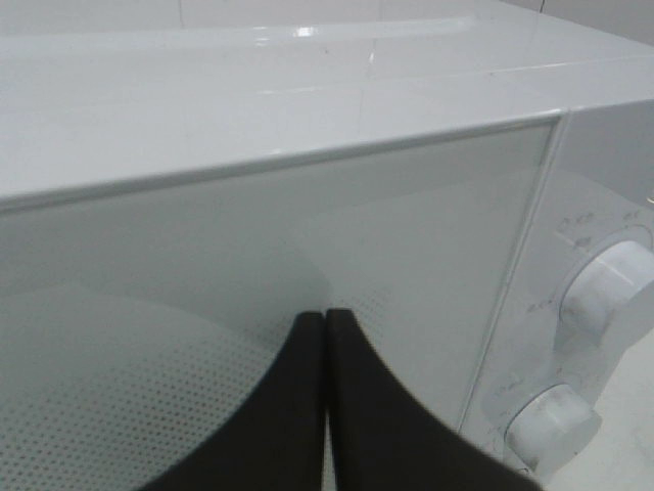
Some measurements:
> For this image, determine the depth of point (343,251). Answer in metres.
0.118 metres
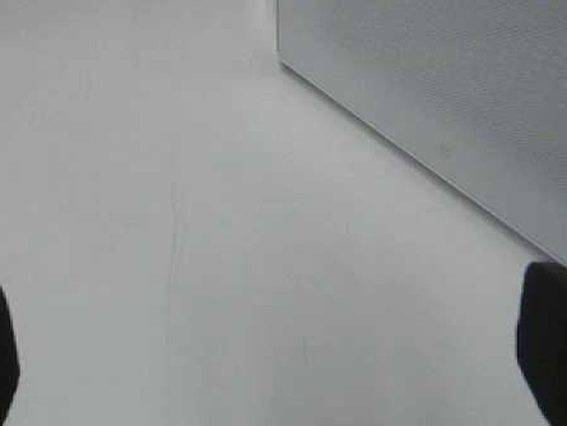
> For this image, determine the depth of point (19,385). Answer in metres.
0.385 metres
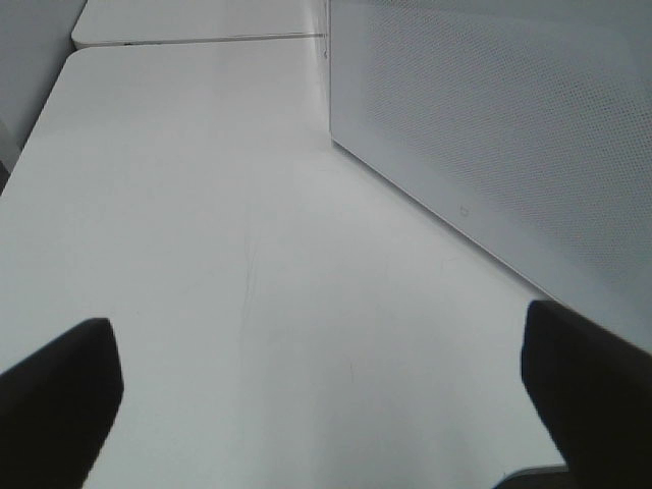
> For this image, determine the depth of point (564,269). Answer in metres.
0.385 metres
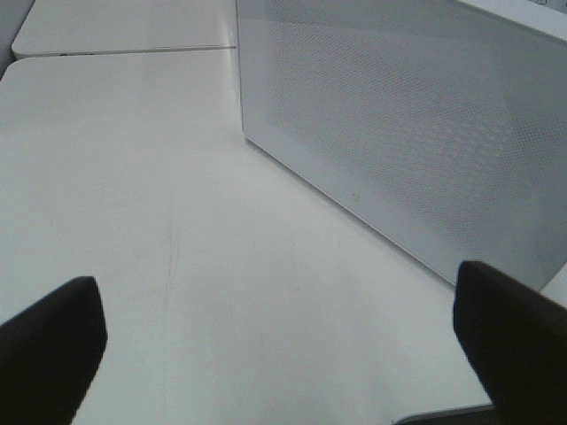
> For this image, determine the depth of point (309,193). Answer in metres.
0.487 metres
